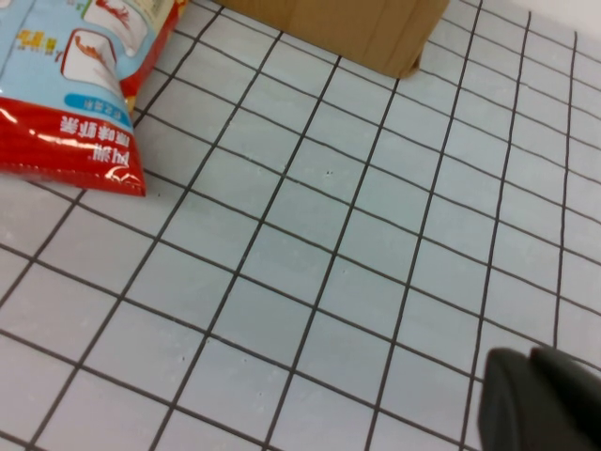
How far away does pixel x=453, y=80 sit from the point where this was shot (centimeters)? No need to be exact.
About 46 cm.
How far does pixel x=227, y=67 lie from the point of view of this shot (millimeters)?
About 398 mm.
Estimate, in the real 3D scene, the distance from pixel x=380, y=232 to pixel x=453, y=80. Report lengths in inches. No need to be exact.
About 7 in.
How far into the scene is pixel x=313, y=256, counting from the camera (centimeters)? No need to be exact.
About 33 cm.
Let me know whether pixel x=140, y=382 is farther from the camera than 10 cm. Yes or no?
Yes.
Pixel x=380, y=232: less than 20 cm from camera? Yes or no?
No.
